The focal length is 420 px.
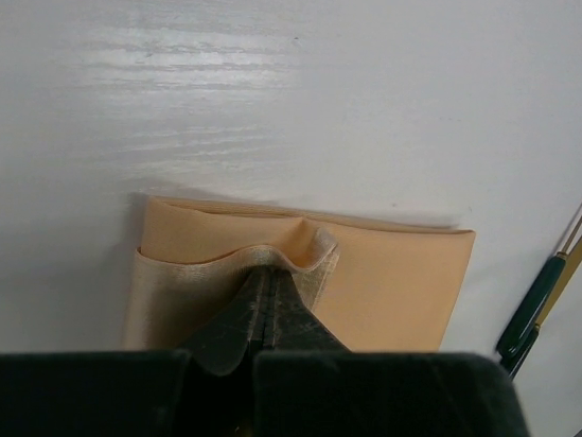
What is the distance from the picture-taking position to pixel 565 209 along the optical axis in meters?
0.295

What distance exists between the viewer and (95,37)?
4.05 inches

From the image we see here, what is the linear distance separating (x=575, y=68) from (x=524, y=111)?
0.171 feet

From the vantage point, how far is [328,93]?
148 mm

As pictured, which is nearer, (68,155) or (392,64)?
(68,155)

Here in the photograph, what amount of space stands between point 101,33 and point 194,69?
0.083 ft

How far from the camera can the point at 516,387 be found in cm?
35.1

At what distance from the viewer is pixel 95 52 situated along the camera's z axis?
104 mm

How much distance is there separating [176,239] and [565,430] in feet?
1.885

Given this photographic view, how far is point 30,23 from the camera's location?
95 millimetres

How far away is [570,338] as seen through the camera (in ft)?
1.292

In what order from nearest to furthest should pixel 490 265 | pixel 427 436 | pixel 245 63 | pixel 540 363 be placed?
pixel 427 436 < pixel 245 63 < pixel 490 265 < pixel 540 363

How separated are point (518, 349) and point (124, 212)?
298mm

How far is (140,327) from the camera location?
13.0cm

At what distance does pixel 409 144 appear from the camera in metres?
0.180

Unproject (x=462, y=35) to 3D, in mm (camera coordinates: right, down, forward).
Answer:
(74, -78, 179)

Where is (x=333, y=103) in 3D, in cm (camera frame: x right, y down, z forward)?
(1.5, -4.1, 15.0)

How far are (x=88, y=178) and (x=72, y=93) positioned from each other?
0.071ft

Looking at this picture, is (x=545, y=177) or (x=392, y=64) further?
(x=545, y=177)

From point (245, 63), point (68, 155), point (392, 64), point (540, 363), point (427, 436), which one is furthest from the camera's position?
point (540, 363)

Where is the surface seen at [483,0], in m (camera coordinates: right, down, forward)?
(0.083, -0.094, 0.181)

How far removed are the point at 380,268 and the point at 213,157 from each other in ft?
0.318
